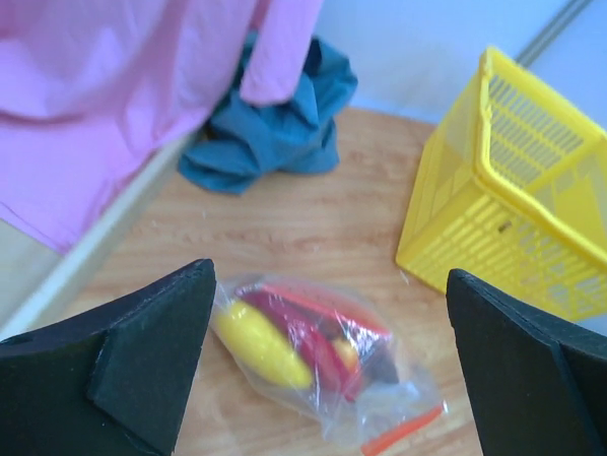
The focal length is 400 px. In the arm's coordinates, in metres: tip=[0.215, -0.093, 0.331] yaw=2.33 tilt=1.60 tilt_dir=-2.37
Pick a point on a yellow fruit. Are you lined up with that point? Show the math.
Yellow fruit: pixel (259, 337)
Spot straight below the gripper: (177, 447)
Gap right in the image ≈ 0.038 m
Gap up in the image ≈ 0.082 m
Image right, in the arm's axes = (cos(yaw), sin(yaw)) = (cos(2.33), sin(2.33)) = (-0.688, 0.725)
Image up, in the arm's axes = (-sin(yaw), cos(yaw)) = (-0.725, -0.688)
Move = gap right × image right + gap up × image up = 0.038 × (-0.688, 0.725) + 0.082 × (-0.725, -0.688) = (-0.086, -0.029) m
Goal = tip + move = (0.215, -0.093) + (-0.086, -0.029) = (0.129, -0.122) m
Distance to move = √((-0.086)² + (-0.029)²) = 0.091 m
Lined up (within 0.02 m)? 0.091 ≥ 0.02, so no
